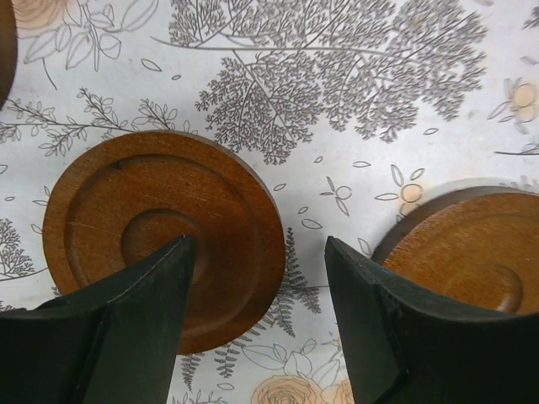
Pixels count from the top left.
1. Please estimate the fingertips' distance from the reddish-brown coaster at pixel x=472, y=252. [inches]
3.8 in from the fingertips.
